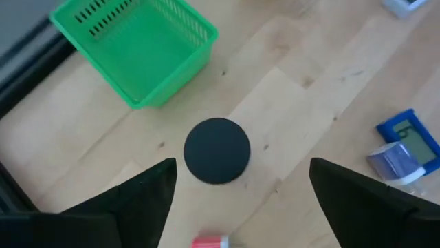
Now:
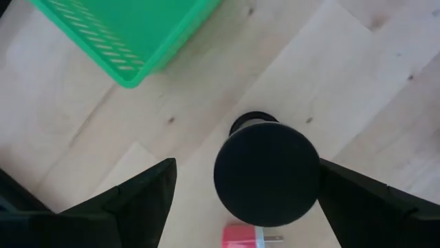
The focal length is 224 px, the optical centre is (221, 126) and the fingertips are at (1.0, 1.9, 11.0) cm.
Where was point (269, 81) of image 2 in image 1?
[235, 119]
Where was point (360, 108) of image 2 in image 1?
[303, 139]
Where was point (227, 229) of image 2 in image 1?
[198, 238]
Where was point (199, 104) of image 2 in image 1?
[183, 134]
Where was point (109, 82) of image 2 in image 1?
[119, 113]
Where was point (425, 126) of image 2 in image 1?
[351, 153]
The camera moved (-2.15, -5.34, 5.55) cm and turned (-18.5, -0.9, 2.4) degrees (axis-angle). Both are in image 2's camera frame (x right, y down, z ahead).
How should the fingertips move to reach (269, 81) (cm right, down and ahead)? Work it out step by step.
In image 1: (235, 119)
Lens distortion: small
Corrected for the turn = (235, 119) rotated by (18.5, 0.9, -2.4) degrees = (238, 42)
Parallax in y = 42 - 81 = -39 px
Pixels from centre = 42 - 126 = -84 px
Depth = (focal length · move down - pixels from centre · move ahead) / parallax = (224 · (-5.34) - (-84) · 5.55) / (-39) = (-1196.16 - (-466.2)) / (-39) = -729.96 / (-39) = 18.7 cm
Right of the camera = (x - centre x) · depth / focal length = (269 - 221) · 18.7 / 224 = 4.0 cm
Down from the camera = (y - centre y) · depth / focal length = (81 - 126) · 18.7 / 224 = -3.8 cm
From the fingertips = (right, down, depth) - fingertips = (4.0, -3.8, 18.7) - (1.0, 1.9, 11.0) = (3.0, -5.7, 7.7) cm
Between the fingers? no
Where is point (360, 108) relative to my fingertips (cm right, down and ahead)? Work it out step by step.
In image 1: (303, 139)
Lens distortion: small
Corrected for the turn = (303, 139) rotated by (18.5, 0.9, -2.4) degrees = (309, 61)
Parallax in x = 309 - 360 = -51 px
Pixels from centre = 309 - 221 = 88 px
Depth = (focal length · move right - pixels from centre · move ahead) / parallax = (224 · (-2.15) - 88 · 5.55) / (-51) = (-481.6 - 488.4) / (-51) = -970 / (-51) = 19.0 cm
Right of the camera = (x - centre x) · depth / focal length = (360 - 221) · 19.0 / 224 = 11.8 cm
Down from the camera = (y - centre y) · depth / focal length = (108 - 126) · 19.0 / 224 = -1.5 cm
From the fingertips = (right, down, depth) - fingertips = (11.8, -1.5, 19.0) - (1.0, 1.9, 11.0) = (10.8, -3.4, 8.0) cm
Between the fingers? no
